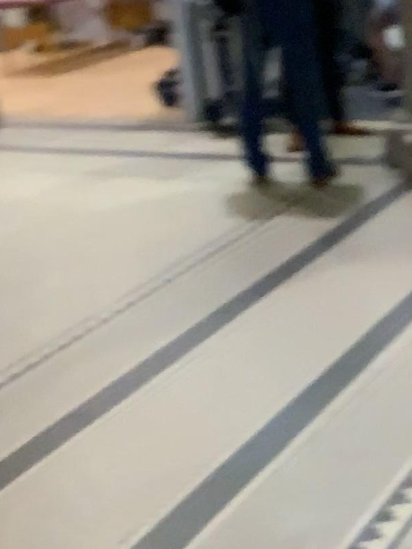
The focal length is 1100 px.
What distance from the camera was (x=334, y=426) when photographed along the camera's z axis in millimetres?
3086

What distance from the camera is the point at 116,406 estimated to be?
11.0 ft

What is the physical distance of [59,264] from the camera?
4659 millimetres

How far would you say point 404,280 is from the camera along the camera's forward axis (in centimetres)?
406

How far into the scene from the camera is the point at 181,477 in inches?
115

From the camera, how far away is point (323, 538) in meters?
2.61

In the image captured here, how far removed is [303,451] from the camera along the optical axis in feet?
9.77
